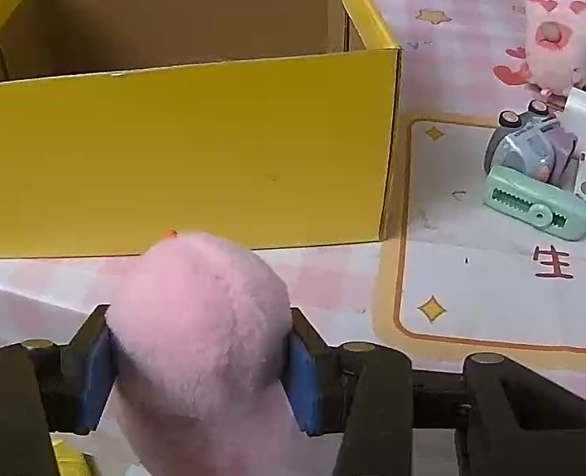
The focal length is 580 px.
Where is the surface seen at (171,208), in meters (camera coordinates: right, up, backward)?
(-0.064, 0.015, -0.306)

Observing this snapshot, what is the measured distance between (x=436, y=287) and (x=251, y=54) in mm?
265

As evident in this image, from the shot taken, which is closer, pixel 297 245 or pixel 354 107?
pixel 354 107

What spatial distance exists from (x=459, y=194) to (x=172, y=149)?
188 mm

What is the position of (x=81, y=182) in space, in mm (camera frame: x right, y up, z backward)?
(-108, 28, -288)

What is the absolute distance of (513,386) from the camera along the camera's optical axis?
87mm

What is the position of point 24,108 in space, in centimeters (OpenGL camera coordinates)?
(-12.6, 6.0, -25.3)

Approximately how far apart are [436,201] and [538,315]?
0.333 feet

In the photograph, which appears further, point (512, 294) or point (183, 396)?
point (512, 294)

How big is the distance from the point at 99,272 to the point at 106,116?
10.0cm

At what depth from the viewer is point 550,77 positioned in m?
0.421

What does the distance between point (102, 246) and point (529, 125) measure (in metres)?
0.271

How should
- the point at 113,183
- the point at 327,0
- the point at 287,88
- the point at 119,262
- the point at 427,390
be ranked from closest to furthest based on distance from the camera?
1. the point at 427,390
2. the point at 287,88
3. the point at 113,183
4. the point at 119,262
5. the point at 327,0

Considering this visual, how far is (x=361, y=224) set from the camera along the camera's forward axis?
0.328 metres

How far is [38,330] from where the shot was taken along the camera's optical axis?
0.322 meters

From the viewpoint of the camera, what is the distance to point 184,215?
309 millimetres

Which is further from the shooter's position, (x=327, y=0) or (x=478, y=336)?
(x=327, y=0)

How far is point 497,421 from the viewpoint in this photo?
0.244 feet

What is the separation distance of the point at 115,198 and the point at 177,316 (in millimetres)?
199

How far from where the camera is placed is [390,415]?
0.256 ft

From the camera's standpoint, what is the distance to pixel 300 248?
33.5 centimetres

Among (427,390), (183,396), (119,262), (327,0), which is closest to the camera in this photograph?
(427,390)

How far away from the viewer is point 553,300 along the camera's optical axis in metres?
0.305
